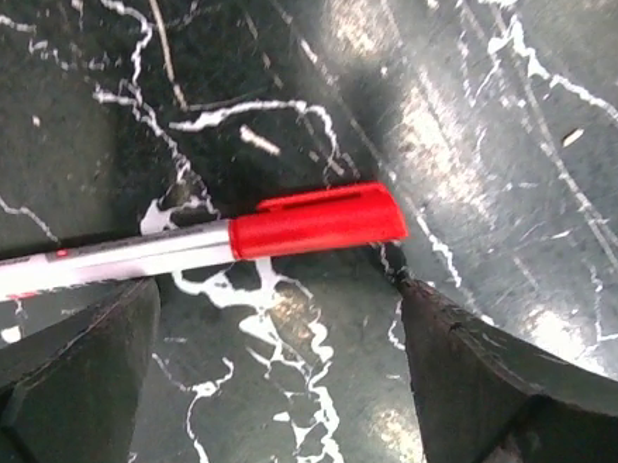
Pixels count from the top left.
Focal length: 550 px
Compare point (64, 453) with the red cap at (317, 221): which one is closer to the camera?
point (64, 453)
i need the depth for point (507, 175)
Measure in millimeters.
144 mm
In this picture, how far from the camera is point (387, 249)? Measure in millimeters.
150 mm
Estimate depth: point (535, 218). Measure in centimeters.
14.9 cm
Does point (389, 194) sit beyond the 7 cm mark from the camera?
yes
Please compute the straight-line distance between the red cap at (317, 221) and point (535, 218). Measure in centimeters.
6.0 cm
